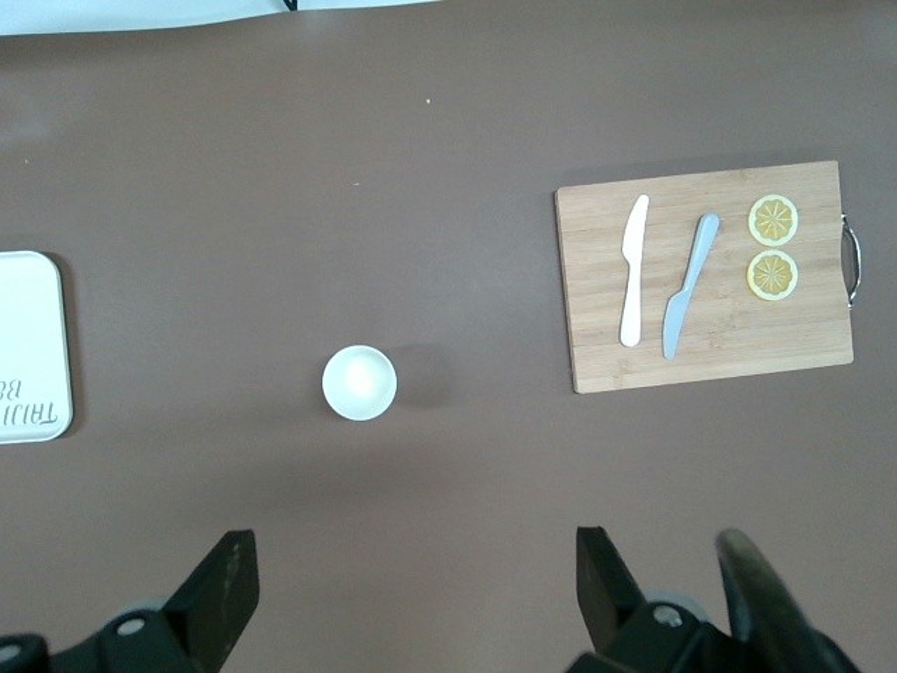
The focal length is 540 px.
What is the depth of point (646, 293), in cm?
61.9
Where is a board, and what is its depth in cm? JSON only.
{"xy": [705, 295], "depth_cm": 61.9}
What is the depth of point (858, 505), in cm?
64.3
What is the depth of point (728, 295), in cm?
62.0
